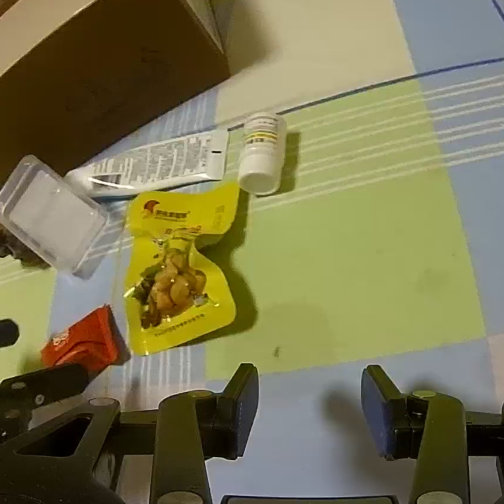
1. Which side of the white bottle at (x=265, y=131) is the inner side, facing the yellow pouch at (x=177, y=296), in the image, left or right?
left
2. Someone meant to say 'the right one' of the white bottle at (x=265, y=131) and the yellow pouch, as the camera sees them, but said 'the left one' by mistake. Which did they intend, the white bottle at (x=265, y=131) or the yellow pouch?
the white bottle
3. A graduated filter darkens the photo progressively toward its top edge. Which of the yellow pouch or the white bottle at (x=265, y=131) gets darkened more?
the white bottle
